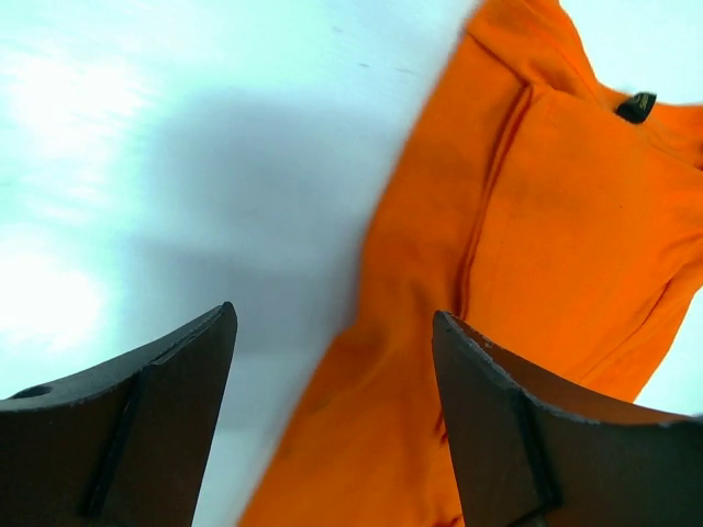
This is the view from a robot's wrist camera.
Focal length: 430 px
the point at (222,125) camera distance ... 0.158m
the point at (157,75) camera distance ... 0.147m
the point at (250,340) distance to camera ... 0.183m
the point at (470,414) camera range ... 0.102m
